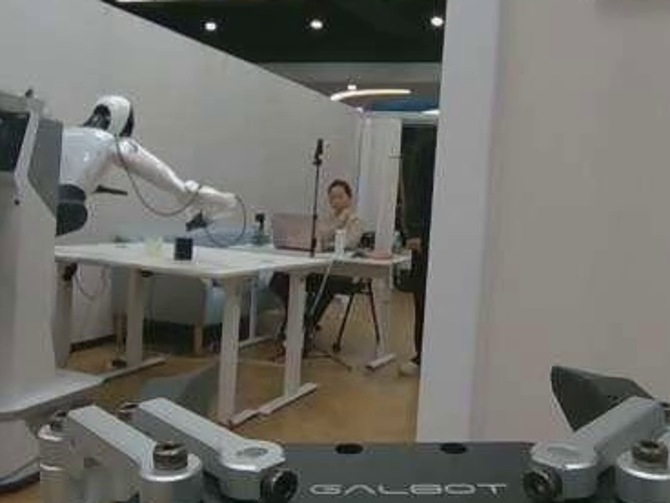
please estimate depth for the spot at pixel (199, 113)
About 541 centimeters
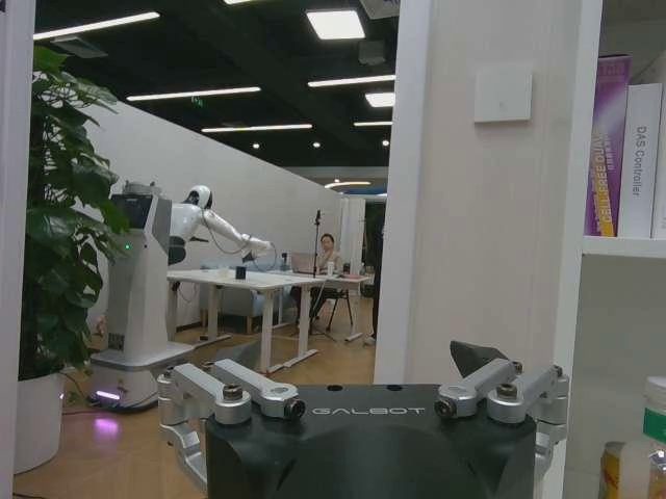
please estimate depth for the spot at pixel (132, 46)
About 616 centimeters
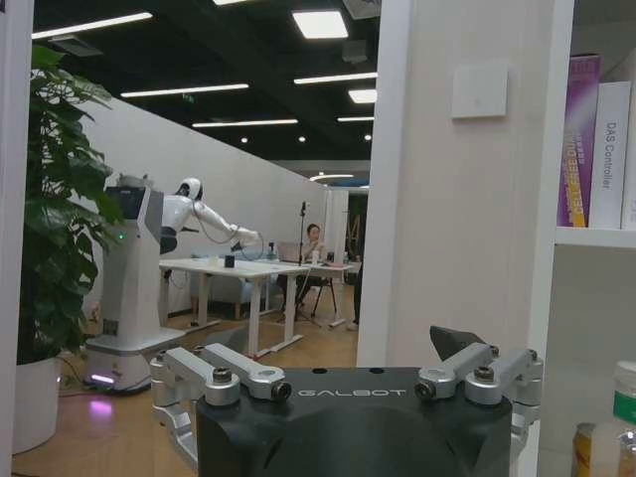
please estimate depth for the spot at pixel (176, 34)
About 569 centimeters
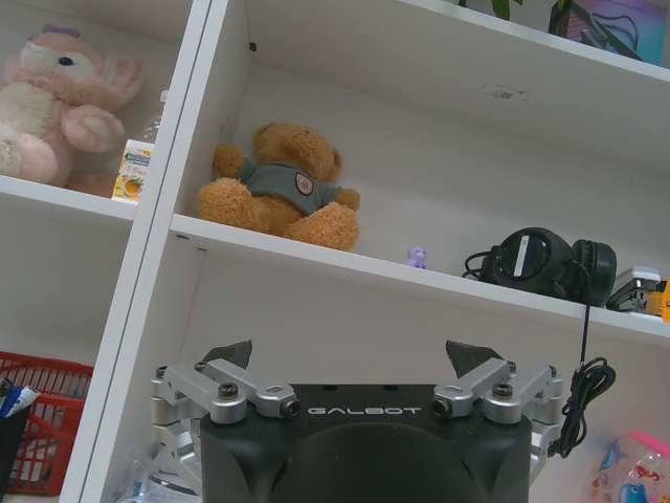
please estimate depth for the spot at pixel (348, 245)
About 51 centimeters
